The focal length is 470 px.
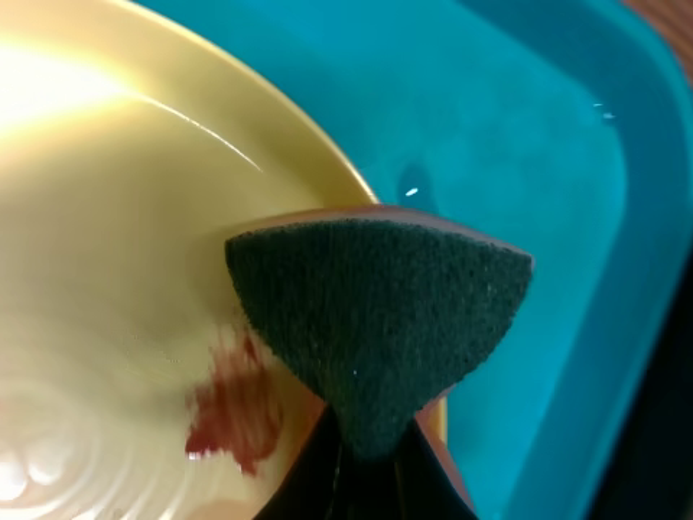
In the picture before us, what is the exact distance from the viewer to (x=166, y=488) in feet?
0.370

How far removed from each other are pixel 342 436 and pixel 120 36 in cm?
9.0

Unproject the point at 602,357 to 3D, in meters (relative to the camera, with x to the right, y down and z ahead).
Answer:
(0.075, 0.028, 0.133)

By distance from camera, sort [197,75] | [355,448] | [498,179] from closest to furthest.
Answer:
[355,448], [197,75], [498,179]

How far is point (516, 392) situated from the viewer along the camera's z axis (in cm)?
13.6

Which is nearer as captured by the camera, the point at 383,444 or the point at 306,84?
the point at 383,444

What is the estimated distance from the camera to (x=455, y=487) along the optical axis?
6.1 centimetres

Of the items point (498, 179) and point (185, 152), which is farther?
point (498, 179)

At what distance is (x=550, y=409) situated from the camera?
0.452 feet

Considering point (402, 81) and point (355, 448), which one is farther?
point (402, 81)

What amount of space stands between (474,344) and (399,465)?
0.025 m

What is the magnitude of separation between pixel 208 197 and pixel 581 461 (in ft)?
0.405

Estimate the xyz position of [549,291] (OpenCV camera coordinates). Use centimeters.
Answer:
(6.0, 0.9, 13.6)

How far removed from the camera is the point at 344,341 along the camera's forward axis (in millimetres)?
79

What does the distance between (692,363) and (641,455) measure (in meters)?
0.028

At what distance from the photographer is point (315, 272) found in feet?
0.266

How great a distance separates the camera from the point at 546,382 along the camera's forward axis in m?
0.138

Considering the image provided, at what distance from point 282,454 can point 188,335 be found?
37 millimetres

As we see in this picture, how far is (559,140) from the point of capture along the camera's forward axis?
0.434 ft

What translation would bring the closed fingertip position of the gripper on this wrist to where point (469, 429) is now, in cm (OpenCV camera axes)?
(3.2, 1.4, 3.8)

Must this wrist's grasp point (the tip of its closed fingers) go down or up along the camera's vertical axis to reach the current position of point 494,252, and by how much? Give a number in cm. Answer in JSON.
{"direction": "up", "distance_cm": 3.6}

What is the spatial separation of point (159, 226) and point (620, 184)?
130 mm

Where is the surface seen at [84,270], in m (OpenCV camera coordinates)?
(-0.057, 0.002, 0.105)

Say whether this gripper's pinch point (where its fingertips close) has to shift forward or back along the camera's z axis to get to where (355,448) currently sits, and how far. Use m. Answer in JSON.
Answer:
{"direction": "back", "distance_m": 0.017}

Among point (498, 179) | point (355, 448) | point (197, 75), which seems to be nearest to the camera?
point (355, 448)

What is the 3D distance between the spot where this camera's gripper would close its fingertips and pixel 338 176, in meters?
0.055

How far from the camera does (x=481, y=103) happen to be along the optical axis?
125 millimetres
